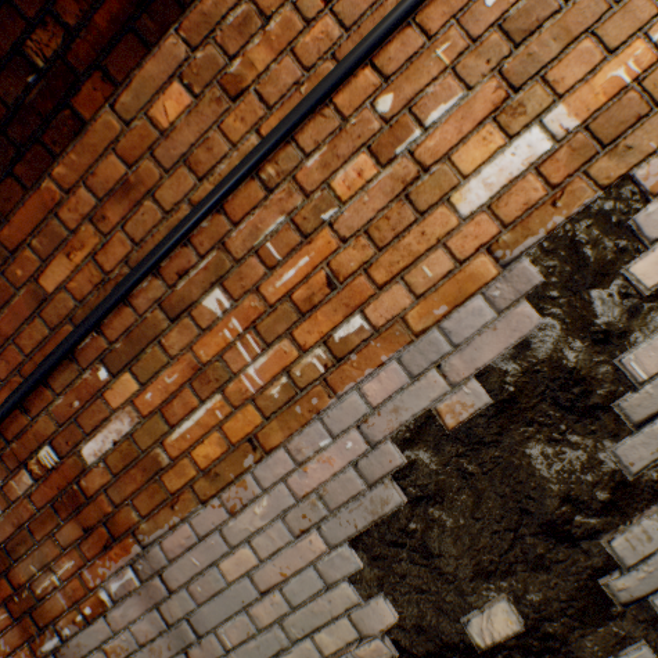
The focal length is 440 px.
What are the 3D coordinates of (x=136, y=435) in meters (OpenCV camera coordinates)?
(-0.69, 0.39, 1.62)

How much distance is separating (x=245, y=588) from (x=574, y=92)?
1810 millimetres

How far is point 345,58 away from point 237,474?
1.33m

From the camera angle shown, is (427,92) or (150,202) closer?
(427,92)

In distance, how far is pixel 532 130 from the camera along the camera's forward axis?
1254mm

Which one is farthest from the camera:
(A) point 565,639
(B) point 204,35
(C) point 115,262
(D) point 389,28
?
(C) point 115,262

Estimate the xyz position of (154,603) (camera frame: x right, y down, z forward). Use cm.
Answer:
(-63, 100, 157)

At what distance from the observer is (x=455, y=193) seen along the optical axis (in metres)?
1.31

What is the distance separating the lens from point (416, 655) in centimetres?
125

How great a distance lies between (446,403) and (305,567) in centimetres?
72

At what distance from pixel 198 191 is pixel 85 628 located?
1679 millimetres

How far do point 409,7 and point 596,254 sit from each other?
0.85 metres

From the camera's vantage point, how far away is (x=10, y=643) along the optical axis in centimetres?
177

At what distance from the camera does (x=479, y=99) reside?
130cm

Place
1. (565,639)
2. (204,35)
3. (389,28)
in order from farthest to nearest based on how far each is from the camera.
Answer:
(204,35), (389,28), (565,639)

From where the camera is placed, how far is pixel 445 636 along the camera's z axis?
1.23 metres

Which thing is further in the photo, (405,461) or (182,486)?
(182,486)

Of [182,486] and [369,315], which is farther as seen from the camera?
[182,486]

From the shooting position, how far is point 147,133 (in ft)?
5.07

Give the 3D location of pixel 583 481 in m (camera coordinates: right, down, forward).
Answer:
(0.71, 0.42, 1.15)

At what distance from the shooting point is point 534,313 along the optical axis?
1.19 m

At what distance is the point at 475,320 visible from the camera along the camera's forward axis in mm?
1276

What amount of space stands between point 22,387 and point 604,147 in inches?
80.0
